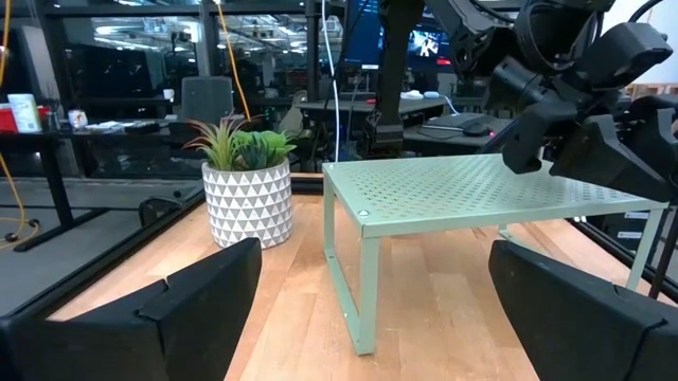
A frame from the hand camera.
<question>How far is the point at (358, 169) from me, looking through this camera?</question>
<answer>Somewhere near 43.4 centimeters.</answer>
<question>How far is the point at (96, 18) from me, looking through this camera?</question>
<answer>Somewhere near 339.7 centimeters.</answer>
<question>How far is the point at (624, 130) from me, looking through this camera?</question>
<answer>Somewhere near 33.0 centimeters.</answer>
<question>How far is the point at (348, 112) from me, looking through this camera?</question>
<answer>Somewhere near 123.7 centimeters.</answer>
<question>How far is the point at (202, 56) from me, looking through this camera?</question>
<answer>Somewhere near 347.9 centimeters.</answer>
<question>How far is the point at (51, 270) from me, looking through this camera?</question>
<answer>Somewhere near 199.9 centimeters.</answer>
